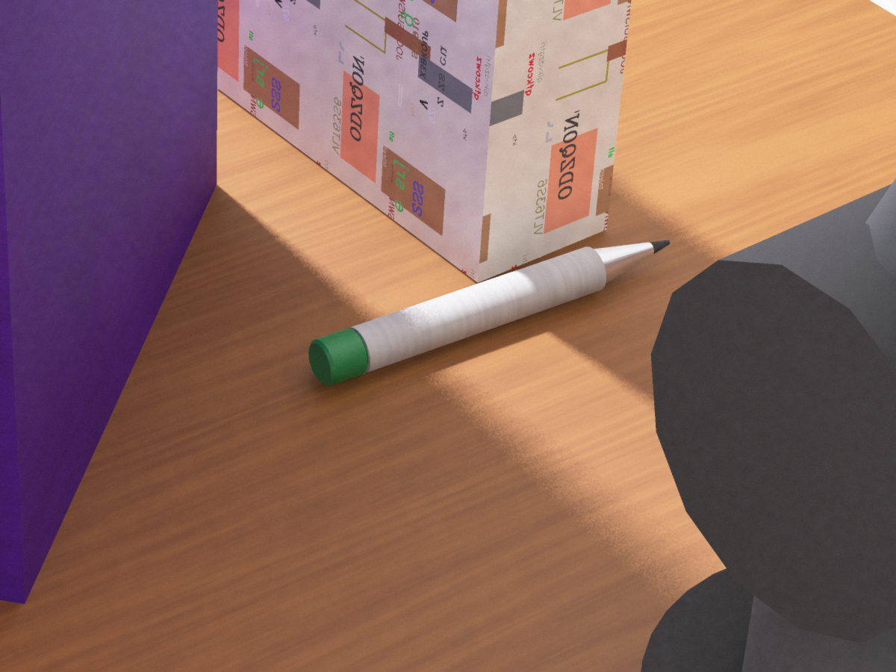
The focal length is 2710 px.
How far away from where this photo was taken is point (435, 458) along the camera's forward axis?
33.25 inches

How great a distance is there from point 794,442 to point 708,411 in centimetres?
2.9

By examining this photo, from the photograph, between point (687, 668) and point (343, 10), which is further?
point (343, 10)

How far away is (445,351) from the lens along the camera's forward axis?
89.1 centimetres

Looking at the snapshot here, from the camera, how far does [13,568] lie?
2.533 ft

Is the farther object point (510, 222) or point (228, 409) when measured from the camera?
point (510, 222)

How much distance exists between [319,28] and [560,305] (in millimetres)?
132

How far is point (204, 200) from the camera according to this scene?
948 mm

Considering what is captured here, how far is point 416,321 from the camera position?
2.882ft

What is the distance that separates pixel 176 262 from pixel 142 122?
8.9cm

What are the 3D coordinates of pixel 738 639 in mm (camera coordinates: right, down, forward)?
(78, 82, 731)

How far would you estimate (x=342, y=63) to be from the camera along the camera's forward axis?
94.4cm

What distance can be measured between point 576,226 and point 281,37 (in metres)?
0.128

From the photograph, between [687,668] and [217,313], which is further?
[217,313]

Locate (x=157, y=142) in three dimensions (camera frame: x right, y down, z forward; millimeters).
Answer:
(-92, -61, 862)

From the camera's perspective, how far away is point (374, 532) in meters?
0.814

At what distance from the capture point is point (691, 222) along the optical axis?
0.962 m
